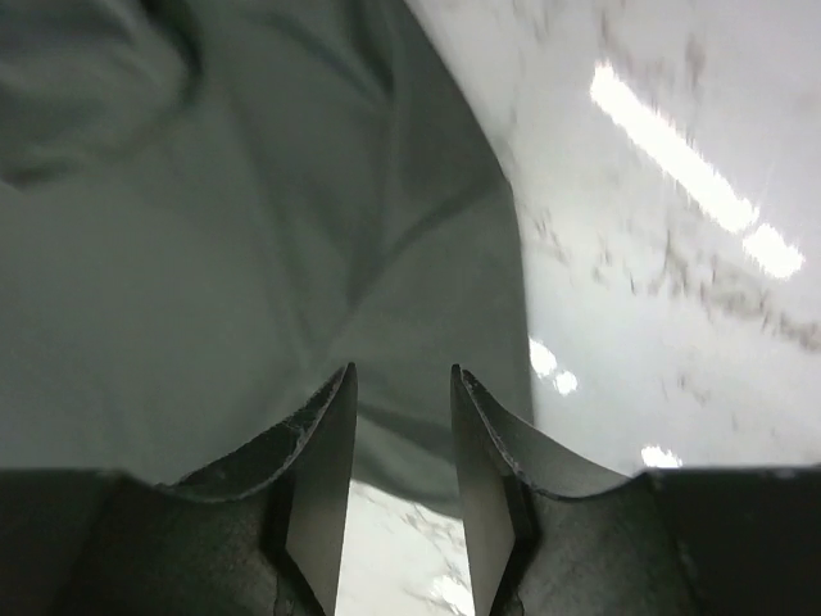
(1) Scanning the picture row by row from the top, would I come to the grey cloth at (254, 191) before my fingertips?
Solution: Yes.
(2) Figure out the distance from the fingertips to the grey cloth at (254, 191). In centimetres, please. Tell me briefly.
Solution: 13.0 centimeters in a straight line.
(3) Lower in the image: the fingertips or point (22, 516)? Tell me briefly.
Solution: Point (22, 516) is lower in the image.
